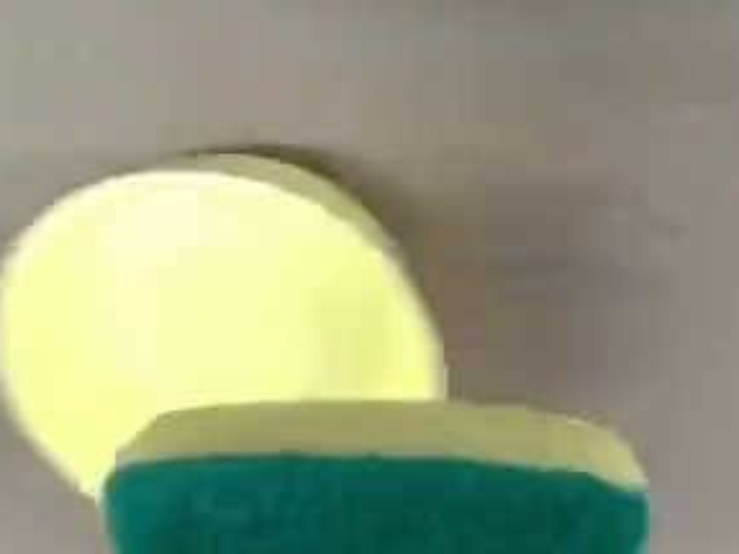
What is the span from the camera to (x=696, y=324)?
11.73 inches

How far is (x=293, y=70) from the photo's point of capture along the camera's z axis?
276 millimetres

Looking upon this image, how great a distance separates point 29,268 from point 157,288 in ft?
0.132

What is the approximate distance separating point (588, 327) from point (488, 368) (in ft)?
0.112

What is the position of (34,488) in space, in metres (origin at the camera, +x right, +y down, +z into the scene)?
(-0.117, 0.074, 0.350)

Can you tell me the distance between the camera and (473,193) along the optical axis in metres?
0.286

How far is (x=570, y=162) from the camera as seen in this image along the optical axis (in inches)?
11.00

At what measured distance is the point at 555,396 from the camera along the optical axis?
1.030 ft

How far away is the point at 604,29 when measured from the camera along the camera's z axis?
263 mm

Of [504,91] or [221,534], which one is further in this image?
[504,91]

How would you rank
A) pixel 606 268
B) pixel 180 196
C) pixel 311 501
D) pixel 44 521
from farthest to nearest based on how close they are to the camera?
pixel 44 521, pixel 606 268, pixel 180 196, pixel 311 501

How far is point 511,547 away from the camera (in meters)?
0.111

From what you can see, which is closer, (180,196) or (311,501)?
(311,501)

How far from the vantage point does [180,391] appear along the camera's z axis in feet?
1.005

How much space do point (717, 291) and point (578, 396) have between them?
2.14 inches

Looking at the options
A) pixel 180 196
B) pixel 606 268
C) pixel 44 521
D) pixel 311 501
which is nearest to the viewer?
pixel 311 501

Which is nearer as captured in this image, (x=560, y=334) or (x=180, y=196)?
(x=180, y=196)

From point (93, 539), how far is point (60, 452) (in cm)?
8.7

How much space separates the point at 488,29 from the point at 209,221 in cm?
9.0

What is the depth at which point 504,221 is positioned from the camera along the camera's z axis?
0.289 metres

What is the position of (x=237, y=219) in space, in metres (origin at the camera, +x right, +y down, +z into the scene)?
(-0.035, -0.015, 0.277)

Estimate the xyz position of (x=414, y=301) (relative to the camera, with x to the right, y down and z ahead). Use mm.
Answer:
(12, 7, 254)

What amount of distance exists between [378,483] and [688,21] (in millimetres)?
191
